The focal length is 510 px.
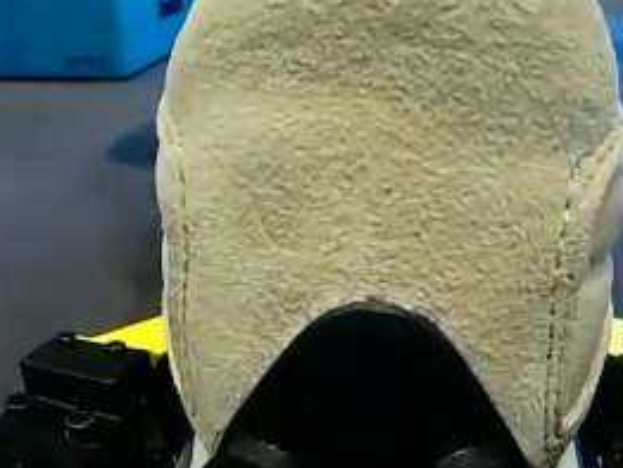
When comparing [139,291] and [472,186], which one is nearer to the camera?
[472,186]

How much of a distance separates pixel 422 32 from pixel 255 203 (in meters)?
0.036

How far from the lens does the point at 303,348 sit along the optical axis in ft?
0.239

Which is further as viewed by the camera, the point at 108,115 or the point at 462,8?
the point at 108,115

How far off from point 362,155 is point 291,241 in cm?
1.7

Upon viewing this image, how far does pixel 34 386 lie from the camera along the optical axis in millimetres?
85

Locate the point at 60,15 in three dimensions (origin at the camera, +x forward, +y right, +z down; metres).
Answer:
(0.400, -0.244, -0.187)

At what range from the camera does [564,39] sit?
0.065 m

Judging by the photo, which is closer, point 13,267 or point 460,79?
point 460,79

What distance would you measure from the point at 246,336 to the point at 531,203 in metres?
0.049

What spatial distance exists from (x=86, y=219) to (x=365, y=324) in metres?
0.191

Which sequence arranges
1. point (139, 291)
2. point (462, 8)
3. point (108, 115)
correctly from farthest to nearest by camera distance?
1. point (108, 115)
2. point (139, 291)
3. point (462, 8)

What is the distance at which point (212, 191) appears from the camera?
0.080 metres

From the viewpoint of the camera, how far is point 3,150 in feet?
0.967

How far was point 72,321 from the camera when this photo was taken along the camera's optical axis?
0.165 meters

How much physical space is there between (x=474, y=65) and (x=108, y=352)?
8.6cm

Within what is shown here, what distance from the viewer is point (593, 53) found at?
0.066 metres

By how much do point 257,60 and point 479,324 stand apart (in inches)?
2.08

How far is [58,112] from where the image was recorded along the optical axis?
0.355m

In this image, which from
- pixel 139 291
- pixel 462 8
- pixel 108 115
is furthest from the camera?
pixel 108 115

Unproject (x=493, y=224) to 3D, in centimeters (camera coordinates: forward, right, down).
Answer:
(7.2, 2.7, -0.1)

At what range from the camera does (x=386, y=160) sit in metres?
0.072

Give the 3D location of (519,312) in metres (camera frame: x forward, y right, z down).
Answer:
(0.073, 0.031, 0.013)
